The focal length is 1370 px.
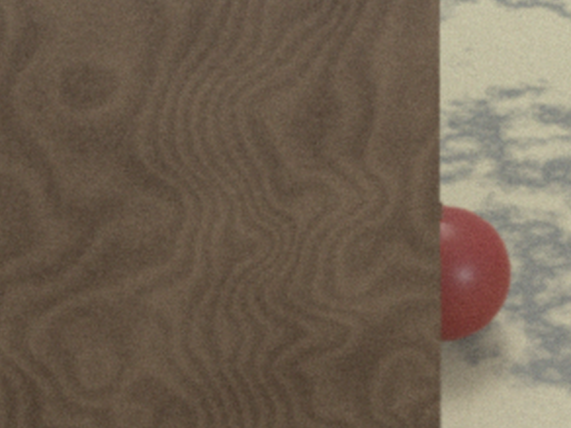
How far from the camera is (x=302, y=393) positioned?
55.8 cm

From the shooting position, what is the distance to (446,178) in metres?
0.952

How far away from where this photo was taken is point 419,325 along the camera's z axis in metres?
0.566

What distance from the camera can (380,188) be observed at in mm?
526

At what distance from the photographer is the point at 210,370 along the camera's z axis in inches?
21.06

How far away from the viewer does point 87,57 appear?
456 mm
